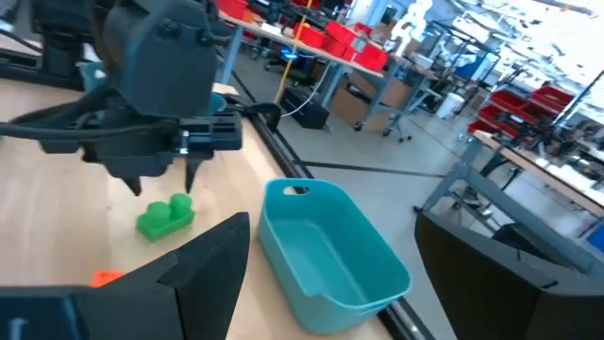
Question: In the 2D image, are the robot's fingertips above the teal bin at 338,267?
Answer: Yep.

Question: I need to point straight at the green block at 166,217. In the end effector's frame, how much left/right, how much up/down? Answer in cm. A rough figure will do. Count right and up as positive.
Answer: (-17, -12)

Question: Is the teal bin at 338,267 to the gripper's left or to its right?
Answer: right

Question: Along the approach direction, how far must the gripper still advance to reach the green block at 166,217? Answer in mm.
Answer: 215

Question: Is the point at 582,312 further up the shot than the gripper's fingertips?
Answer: Nope.

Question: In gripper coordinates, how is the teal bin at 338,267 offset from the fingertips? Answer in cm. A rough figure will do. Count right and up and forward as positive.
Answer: (4, -23, 27)

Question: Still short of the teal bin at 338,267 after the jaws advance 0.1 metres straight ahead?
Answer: Yep.

